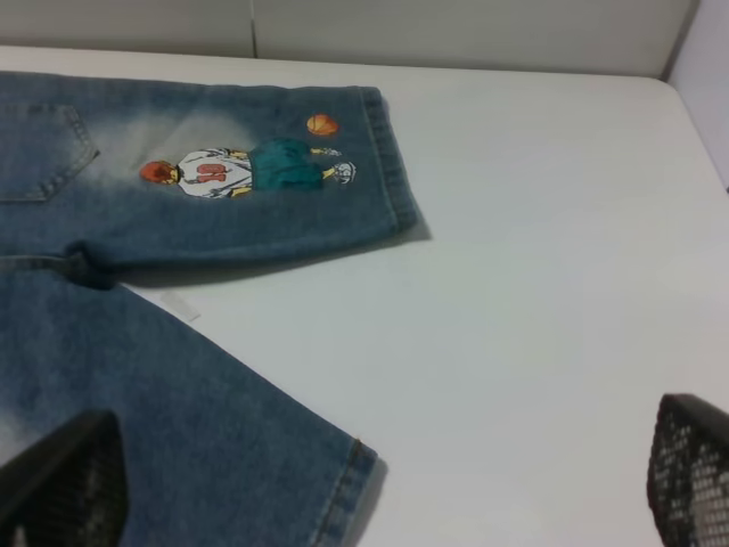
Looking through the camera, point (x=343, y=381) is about 0.438 metres away.
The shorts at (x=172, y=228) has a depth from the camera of 0.505 metres.
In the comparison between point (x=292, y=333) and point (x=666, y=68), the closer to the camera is point (x=292, y=333).
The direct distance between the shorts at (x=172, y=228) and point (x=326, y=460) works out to 0.212 metres.
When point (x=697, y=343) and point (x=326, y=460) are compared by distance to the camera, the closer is point (x=326, y=460).
